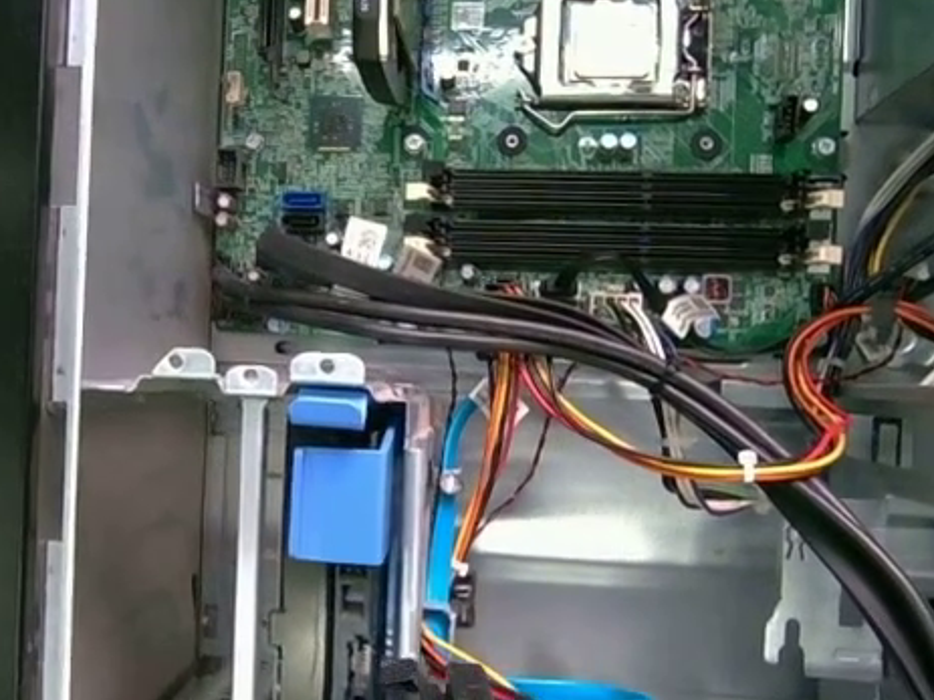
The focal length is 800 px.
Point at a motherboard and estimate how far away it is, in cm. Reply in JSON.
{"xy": [549, 87], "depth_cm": 31.1}
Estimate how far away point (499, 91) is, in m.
0.318
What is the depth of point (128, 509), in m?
0.268
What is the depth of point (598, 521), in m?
0.329
